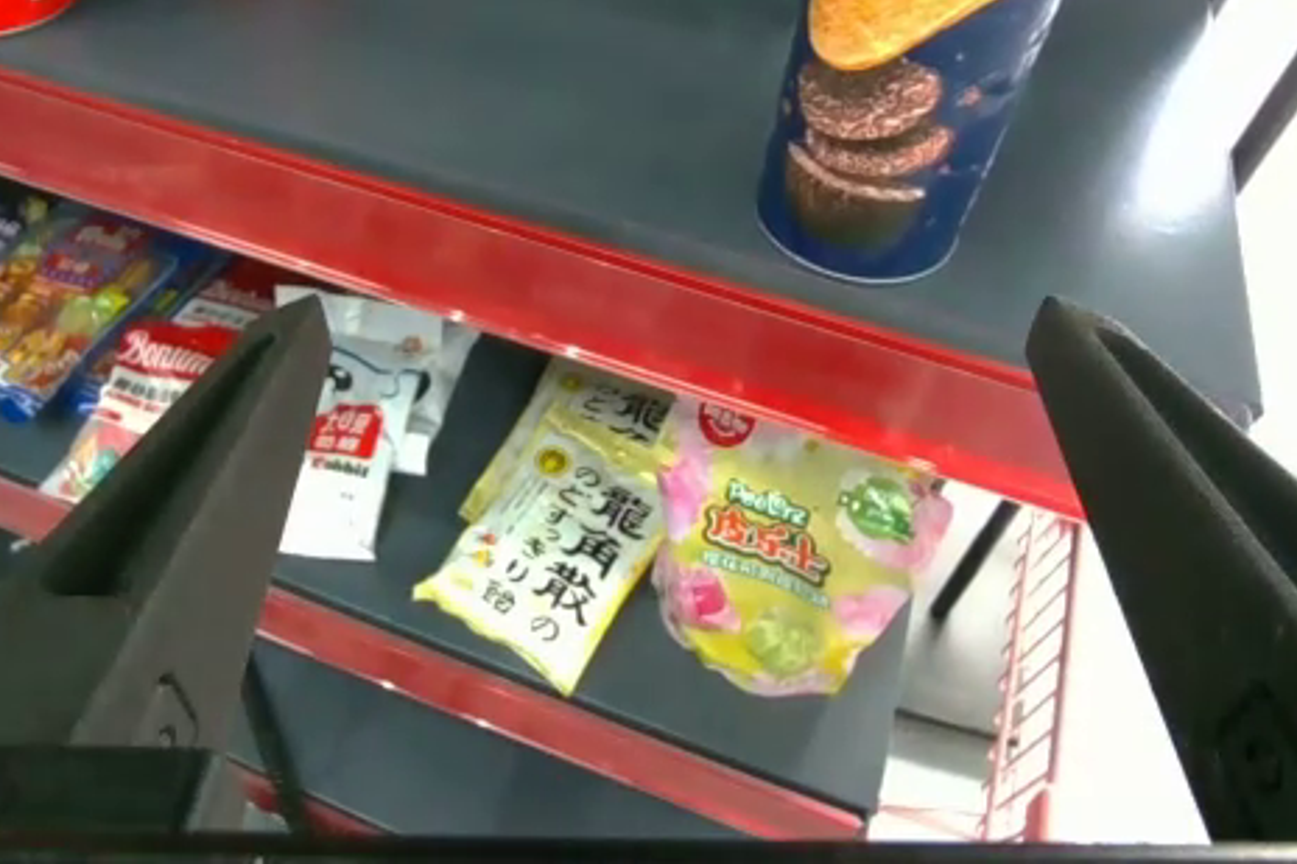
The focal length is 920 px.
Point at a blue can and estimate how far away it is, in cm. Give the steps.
Pixel: (921, 54)
Opposite edges: (806, 13), (1021, 85)
Size in pixels = √((1021 - 806)² + (85 - 13)²) = 227 px
Actual size ≈ 5.7 cm
Distance = focal length × actual size / size in pixels = 920 × 5.7 / 227 = 23.1 cm
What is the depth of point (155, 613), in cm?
7.6
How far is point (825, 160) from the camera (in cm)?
25.3
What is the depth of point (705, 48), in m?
0.371
